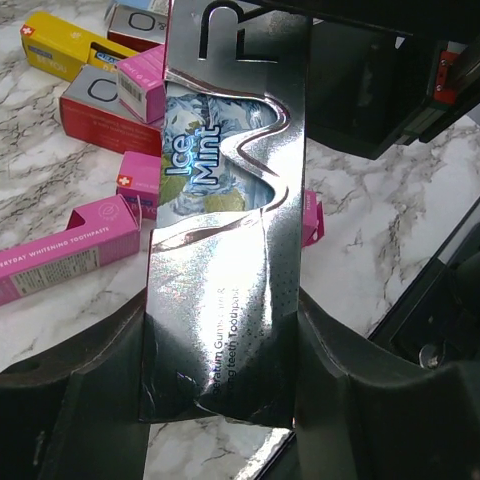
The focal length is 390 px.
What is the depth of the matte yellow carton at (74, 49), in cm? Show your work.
True span ≈ 4.6 cm
Edge pixels: (62, 77), (83, 30)
Apparent span = √((83 − 62)² + (77 − 30)²) = 51 px
Depth = focal length × true span / apparent span = 390 × 4.6 / 51 = 35.2 cm
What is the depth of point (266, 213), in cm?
11.8
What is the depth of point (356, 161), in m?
0.412
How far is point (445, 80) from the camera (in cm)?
13.5
